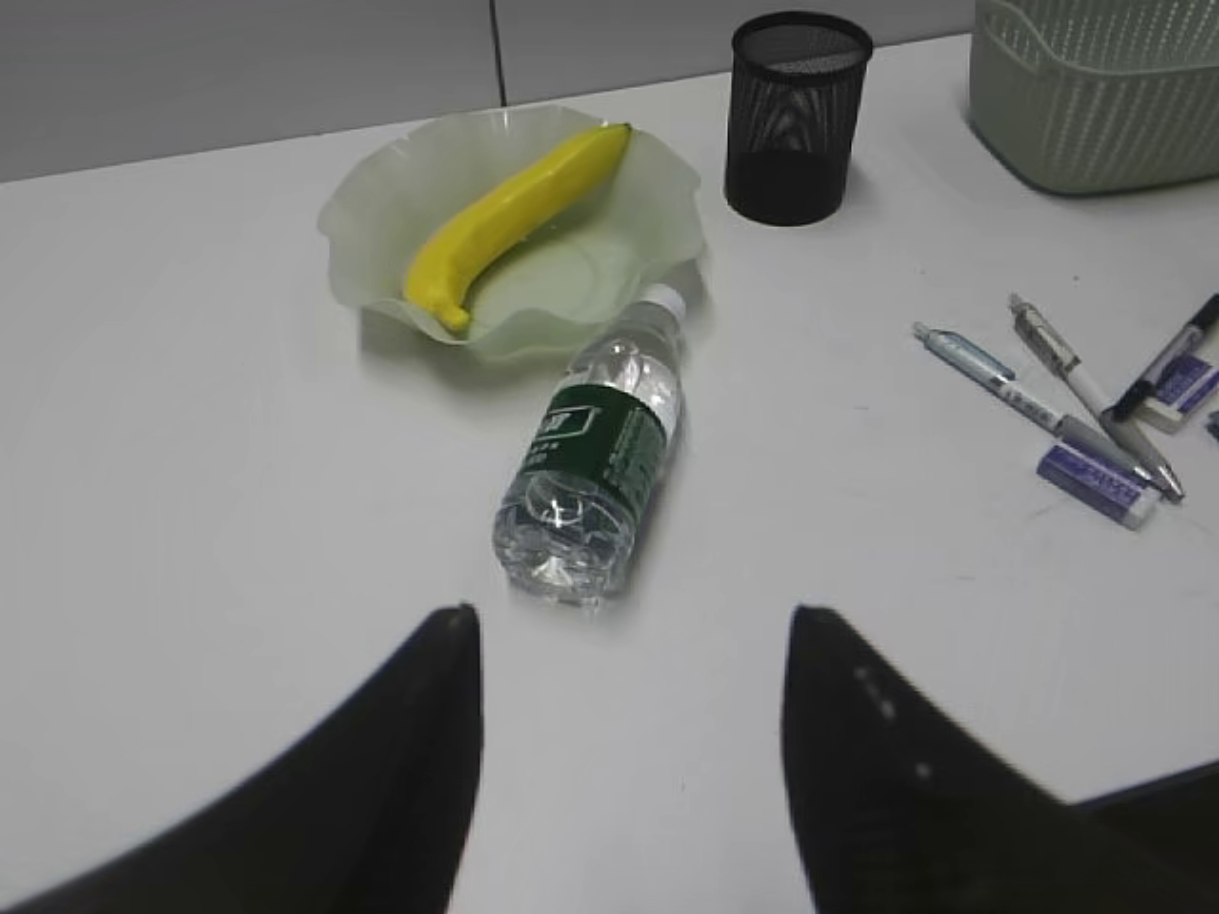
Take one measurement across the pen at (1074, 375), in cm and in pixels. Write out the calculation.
True size ≈ 14.1 cm
Opposite edges: (1010, 302), (1182, 498)
Size in pixels = √((1182 - 1010)² + (498 - 302)²) = 261 px
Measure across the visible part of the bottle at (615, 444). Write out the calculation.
True size ≈ 5.9 cm
Opposite edges: (541, 419), (664, 461)
Size in pixels = √((664 - 541)² + (461 - 419)²) = 130 px
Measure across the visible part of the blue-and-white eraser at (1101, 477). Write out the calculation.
True size ≈ 2.2 cm
Opposite edges: (1086, 503), (1110, 462)
Size in pixels = √((1110 - 1086)² + (503 - 462)²) = 48 px
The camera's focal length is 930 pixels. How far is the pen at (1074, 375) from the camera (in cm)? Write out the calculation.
Distance = focal length · true size / size in pixels = 930 · 14.1 / 261 = 50.2 cm
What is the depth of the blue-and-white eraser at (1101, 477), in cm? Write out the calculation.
Distance = focal length · true size / size in pixels = 930 · 2.2 / 48 = 42.6 cm
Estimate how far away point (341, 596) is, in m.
0.418
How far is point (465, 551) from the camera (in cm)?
43.2
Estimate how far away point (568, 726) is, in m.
0.374
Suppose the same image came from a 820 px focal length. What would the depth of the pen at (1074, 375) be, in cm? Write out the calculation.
Distance = focal length · true size / size in pixels = 820 · 14.1 / 261 = 44.3 cm
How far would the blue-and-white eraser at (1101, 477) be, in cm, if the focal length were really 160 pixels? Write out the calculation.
Distance = focal length · true size / size in pixels = 160 · 2.2 / 48 = 7.3 cm
